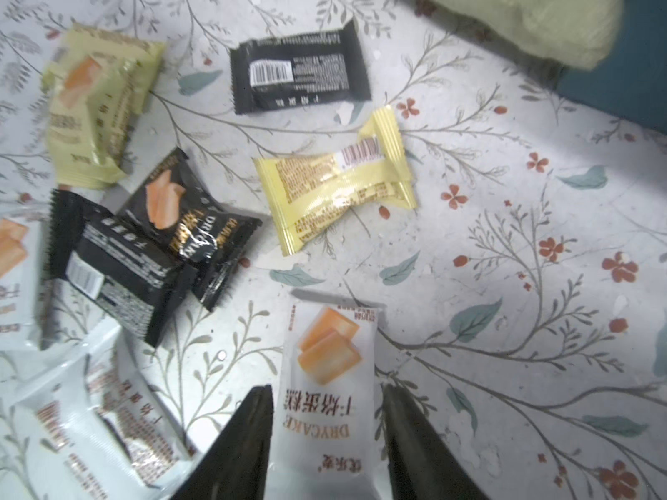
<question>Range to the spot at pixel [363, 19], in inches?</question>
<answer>It's 8.0 in away.</answer>
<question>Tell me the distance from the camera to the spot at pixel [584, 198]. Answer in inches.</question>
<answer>Its depth is about 6.5 in.</answer>
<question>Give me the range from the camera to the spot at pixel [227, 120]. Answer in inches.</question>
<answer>It's roughly 7.4 in from the lens.</answer>
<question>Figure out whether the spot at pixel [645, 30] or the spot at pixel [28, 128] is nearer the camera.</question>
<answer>The spot at pixel [645, 30] is nearer the lens.</answer>
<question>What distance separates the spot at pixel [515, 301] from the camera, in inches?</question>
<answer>Depth: 6.1 in.</answer>
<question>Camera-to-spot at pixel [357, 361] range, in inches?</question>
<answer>Somewhere near 5.3 in.</answer>
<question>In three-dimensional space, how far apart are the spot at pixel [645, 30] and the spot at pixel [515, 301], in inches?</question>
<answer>Estimated: 5.3 in.</answer>
